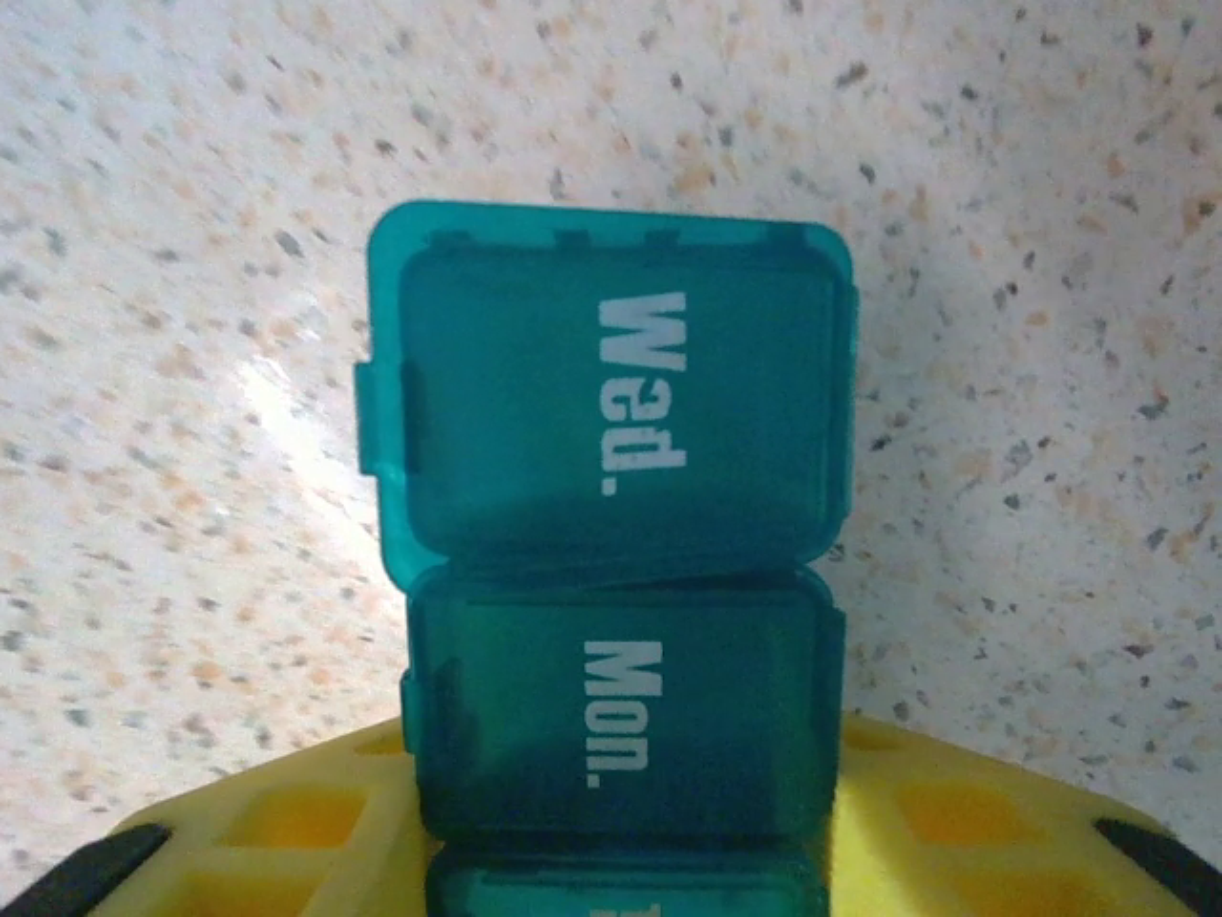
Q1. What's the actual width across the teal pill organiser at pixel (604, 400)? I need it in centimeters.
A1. About 4.1 centimeters.

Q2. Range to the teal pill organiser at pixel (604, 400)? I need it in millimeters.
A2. About 65 millimeters.

